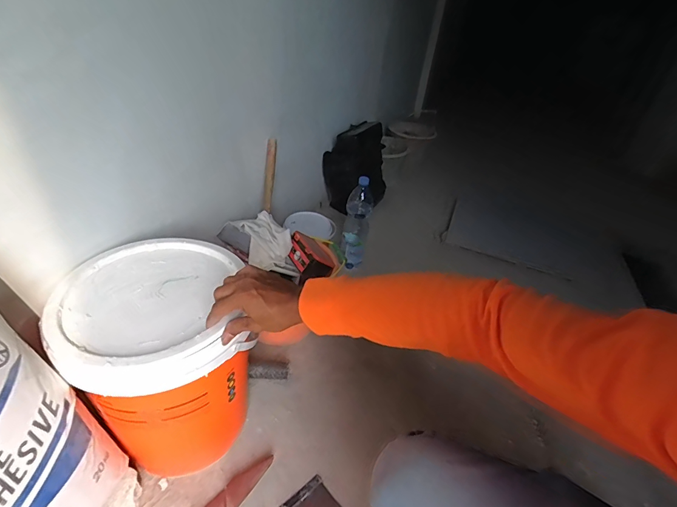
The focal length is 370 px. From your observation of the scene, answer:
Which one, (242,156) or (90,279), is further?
(242,156)

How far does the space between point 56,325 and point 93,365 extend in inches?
3.80

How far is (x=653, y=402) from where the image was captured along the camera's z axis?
0.728 ft

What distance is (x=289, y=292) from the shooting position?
0.522 metres

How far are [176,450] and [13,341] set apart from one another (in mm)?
411

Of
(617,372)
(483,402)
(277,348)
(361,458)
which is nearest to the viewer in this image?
(617,372)

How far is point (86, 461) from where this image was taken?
0.521 metres

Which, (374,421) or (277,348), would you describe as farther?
(277,348)

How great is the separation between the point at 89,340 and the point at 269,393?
18.36 inches

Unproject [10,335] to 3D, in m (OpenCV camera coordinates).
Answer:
(-0.391, 0.098, 0.438)

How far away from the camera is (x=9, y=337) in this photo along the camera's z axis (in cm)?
43.6

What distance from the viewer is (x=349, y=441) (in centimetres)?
82.3

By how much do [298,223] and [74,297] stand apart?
0.718 m

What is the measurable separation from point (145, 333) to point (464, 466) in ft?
1.511

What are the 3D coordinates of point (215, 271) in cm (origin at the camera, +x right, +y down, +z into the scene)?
(-22.4, 3.2, 67.0)

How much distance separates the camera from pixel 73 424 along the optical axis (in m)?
0.496

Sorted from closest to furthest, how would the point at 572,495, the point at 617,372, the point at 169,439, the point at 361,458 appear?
1. the point at 617,372
2. the point at 572,495
3. the point at 169,439
4. the point at 361,458

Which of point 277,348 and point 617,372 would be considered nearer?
point 617,372

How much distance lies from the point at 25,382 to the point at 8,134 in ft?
1.083

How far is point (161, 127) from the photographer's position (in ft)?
2.687

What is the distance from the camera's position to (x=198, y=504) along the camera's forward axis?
709mm

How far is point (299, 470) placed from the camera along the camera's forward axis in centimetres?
76.8

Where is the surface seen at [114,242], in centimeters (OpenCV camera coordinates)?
(-43.7, -2.1, 71.9)
